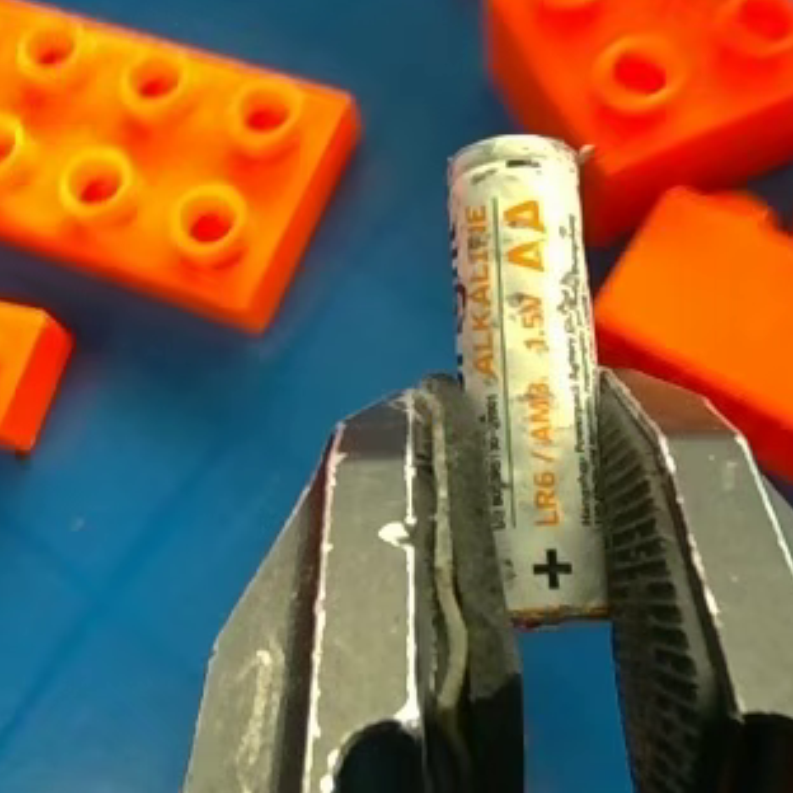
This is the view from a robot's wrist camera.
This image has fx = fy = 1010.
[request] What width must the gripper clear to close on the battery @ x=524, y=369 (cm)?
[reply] approx. 1.2 cm
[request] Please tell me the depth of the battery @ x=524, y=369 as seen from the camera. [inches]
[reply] approx. 3.6 in
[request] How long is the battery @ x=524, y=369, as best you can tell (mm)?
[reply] approx. 45 mm
